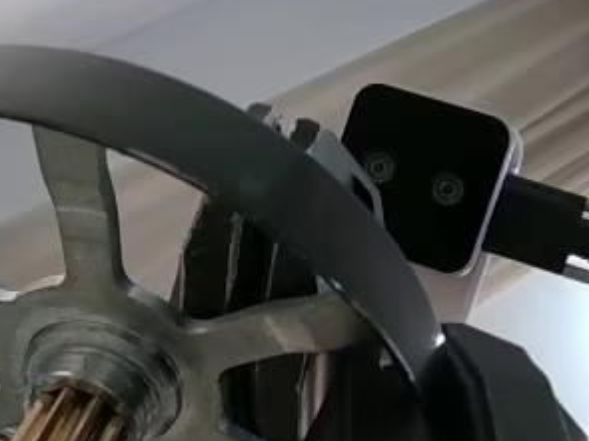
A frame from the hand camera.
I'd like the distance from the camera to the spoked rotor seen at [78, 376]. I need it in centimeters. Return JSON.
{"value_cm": 9.9}

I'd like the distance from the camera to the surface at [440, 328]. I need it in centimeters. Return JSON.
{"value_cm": 9.0}

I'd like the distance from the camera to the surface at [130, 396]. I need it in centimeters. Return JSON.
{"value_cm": 10.0}

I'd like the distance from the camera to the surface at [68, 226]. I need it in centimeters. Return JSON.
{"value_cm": 9.5}

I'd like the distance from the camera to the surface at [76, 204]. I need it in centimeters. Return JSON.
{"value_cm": 9.3}

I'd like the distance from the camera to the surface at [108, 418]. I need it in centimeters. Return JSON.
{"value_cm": 10.2}

